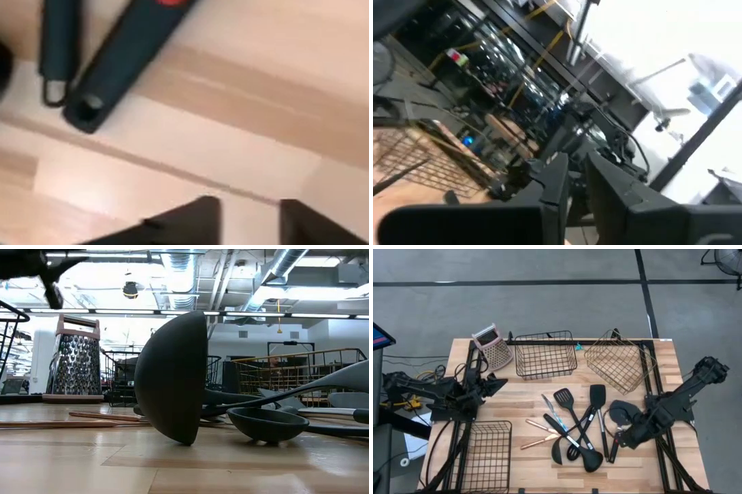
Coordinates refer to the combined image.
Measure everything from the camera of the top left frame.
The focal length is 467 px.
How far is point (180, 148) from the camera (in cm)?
27.5
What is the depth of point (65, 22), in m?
0.228
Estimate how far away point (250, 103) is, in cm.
25.8
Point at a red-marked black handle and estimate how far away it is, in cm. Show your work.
Pixel: (142, 28)
Edge pixels: (118, 21), (158, 51)
Apparent span = √((158 − 118)² + (51 − 21)²) = 50 px
Actual span ≈ 2.3 cm
Distance from the camera = focal length × actual span ÷ apparent span = 467 × 2.3 ÷ 50 = 21.5 cm
